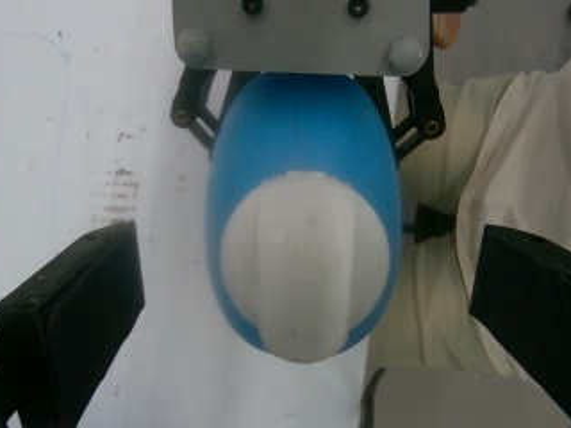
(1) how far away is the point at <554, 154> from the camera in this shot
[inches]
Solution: roughly 16.3 inches
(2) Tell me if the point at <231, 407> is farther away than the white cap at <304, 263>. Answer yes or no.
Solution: yes
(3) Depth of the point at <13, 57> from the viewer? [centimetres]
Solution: roughly 35.4 centimetres
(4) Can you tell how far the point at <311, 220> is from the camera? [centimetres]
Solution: roughly 7.8 centimetres
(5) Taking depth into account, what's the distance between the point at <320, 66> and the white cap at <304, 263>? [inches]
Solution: roughly 1.9 inches
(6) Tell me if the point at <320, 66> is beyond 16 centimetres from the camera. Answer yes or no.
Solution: no
